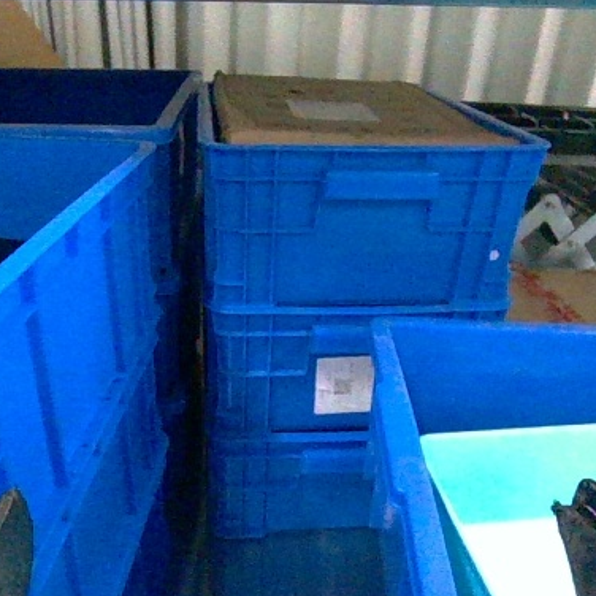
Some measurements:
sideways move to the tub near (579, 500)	0.043 metres right
